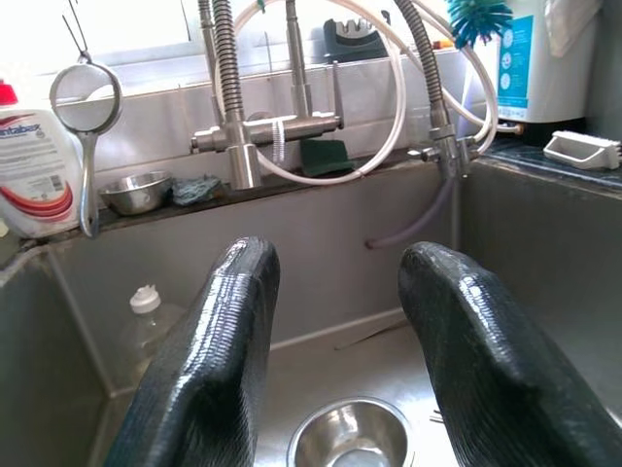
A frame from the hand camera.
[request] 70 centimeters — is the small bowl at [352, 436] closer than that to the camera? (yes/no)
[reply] Yes
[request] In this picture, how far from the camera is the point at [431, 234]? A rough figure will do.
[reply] Roughly 57 centimeters.
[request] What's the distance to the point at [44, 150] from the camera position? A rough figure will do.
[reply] 41 centimeters from the camera.
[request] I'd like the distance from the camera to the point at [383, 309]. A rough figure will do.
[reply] 60 centimeters, roughly.
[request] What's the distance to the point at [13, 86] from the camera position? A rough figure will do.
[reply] The depth is 41 centimeters.
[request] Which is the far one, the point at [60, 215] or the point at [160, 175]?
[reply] The more distant is the point at [160, 175].
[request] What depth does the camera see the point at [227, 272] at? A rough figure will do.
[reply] Maybe 7 centimeters.
